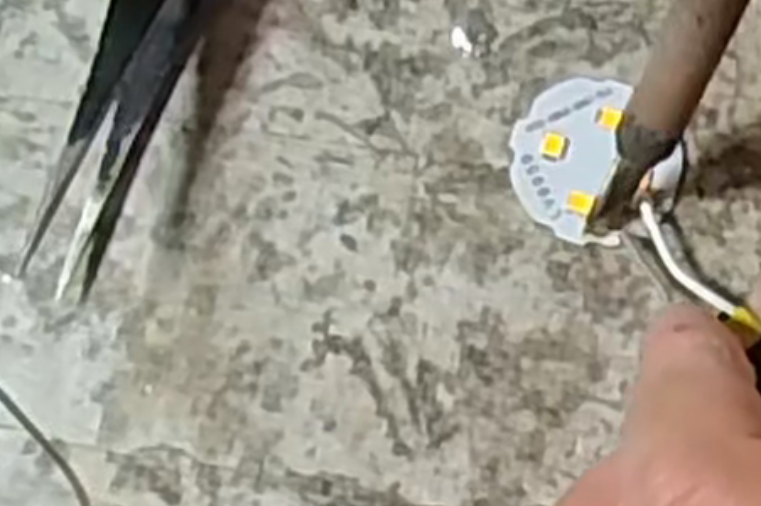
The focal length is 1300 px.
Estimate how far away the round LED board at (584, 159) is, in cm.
18.5
